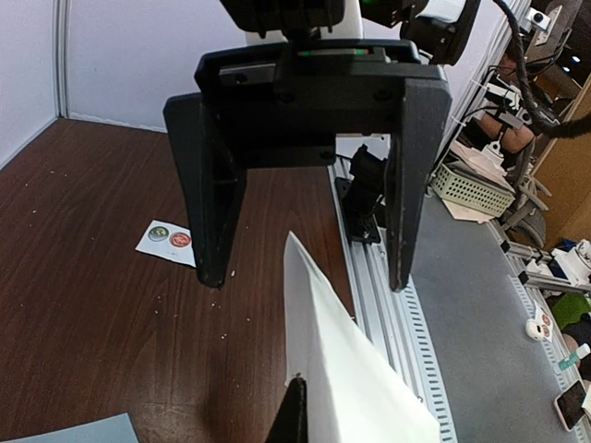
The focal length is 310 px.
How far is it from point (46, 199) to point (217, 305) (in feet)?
1.177

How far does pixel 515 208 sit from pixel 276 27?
2.194m

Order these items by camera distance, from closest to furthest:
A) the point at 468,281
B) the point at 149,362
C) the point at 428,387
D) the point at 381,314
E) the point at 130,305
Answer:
1. the point at 149,362
2. the point at 130,305
3. the point at 428,387
4. the point at 381,314
5. the point at 468,281

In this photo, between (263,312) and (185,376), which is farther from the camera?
(263,312)

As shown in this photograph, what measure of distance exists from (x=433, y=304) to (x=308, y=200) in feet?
1.016

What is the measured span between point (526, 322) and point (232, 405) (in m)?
0.600

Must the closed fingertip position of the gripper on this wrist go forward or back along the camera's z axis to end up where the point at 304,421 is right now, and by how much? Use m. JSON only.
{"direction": "back", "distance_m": 0.023}

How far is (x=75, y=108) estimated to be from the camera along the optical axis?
2.048ft

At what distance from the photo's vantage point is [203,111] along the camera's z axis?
0.371 ft

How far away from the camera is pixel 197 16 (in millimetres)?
528

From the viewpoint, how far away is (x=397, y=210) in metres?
0.109

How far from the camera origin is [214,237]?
116 millimetres

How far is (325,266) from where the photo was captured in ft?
1.649

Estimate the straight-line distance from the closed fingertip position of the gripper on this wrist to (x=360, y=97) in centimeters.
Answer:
11.1

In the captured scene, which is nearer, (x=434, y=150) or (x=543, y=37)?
(x=434, y=150)

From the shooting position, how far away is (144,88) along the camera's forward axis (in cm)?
62.1

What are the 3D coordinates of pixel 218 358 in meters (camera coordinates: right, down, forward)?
(-0.101, 0.150, 0.336)

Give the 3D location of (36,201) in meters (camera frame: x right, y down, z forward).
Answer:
(-0.455, -0.050, 0.393)

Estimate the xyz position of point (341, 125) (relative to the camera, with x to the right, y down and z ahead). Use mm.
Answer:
(18, -51, 144)

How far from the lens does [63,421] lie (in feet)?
0.703

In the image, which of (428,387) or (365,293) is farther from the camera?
(365,293)

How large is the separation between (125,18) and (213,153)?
0.689m

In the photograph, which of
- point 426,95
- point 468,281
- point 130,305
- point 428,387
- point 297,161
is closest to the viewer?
point 426,95

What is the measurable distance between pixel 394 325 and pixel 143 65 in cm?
74.6

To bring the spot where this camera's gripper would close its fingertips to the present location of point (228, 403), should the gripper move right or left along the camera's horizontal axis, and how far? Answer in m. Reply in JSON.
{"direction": "left", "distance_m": 0.084}

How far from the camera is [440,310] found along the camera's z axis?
0.501 m

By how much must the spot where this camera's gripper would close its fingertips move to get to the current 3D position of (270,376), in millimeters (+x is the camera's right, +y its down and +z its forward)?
(-41, 119, 247)
